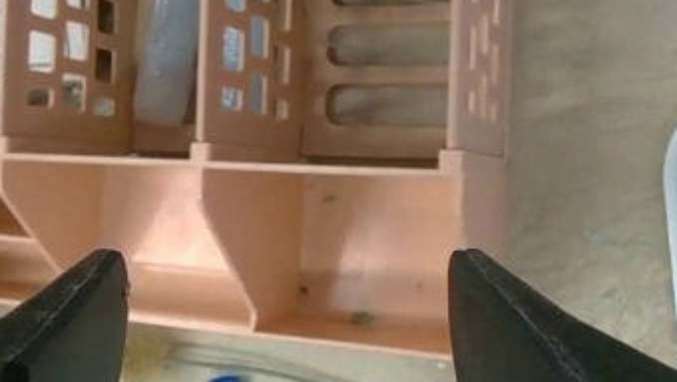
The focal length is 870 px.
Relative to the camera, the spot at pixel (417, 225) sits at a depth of 0.337 meters.
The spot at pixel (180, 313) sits 0.330 meters from the camera.
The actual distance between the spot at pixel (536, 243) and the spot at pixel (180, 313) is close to 0.137 meters.
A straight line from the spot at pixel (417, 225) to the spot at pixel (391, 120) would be 0.043 meters long.
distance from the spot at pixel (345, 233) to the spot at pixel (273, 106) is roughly 0.058 meters
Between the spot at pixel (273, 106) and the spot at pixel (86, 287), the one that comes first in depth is the spot at pixel (86, 287).
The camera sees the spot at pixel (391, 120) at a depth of 0.342 meters.
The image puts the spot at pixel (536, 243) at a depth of 0.325 meters.
